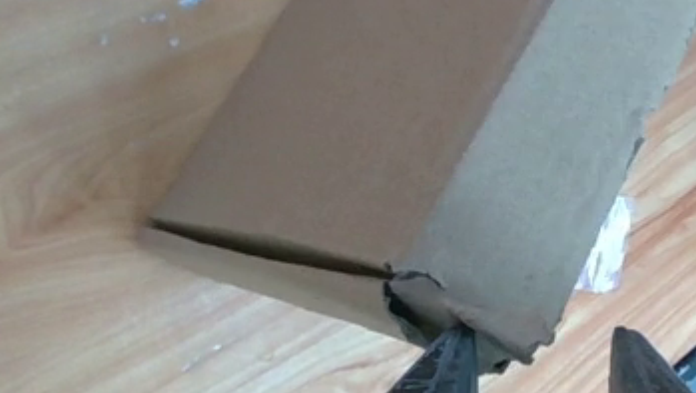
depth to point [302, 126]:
21 centimeters
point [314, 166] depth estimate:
19 centimeters
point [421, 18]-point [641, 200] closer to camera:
Point [421, 18]
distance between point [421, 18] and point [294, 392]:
14 centimeters
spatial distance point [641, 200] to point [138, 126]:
20 centimeters
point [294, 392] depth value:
28 centimeters
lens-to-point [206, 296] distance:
27 centimeters
